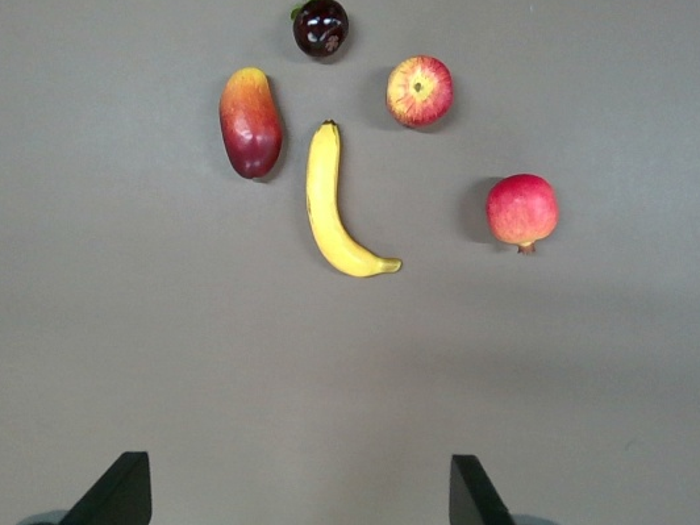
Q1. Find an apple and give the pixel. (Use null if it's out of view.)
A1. <420, 91>

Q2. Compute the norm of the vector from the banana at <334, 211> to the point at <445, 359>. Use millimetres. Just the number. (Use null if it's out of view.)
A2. 234

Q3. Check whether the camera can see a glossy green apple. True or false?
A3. false

